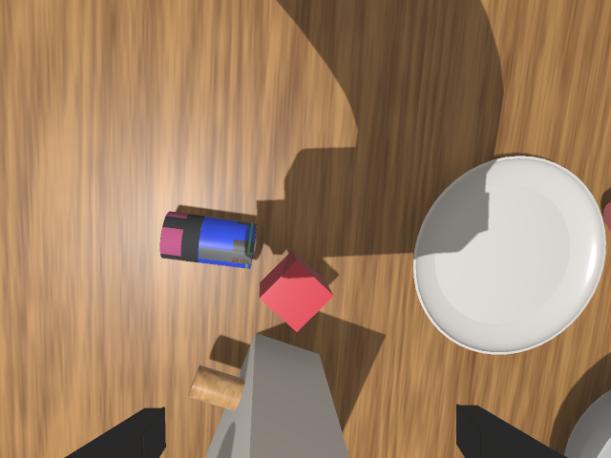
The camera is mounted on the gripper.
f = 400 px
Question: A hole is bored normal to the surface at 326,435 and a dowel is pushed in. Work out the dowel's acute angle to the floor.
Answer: 0 degrees.

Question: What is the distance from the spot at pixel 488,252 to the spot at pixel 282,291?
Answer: 17 centimetres.

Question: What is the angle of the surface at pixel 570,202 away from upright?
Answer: 69 degrees.

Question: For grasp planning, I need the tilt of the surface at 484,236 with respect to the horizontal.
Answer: 0 degrees.

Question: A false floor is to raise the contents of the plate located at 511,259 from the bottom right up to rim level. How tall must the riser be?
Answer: 1 centimetre.

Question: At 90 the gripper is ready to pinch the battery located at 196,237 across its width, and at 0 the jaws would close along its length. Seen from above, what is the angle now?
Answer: 10 degrees.

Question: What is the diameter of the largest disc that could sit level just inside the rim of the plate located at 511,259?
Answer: 15 centimetres.

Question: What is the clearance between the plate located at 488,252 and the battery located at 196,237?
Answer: 12 centimetres.

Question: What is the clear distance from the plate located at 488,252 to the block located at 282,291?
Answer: 7 centimetres.

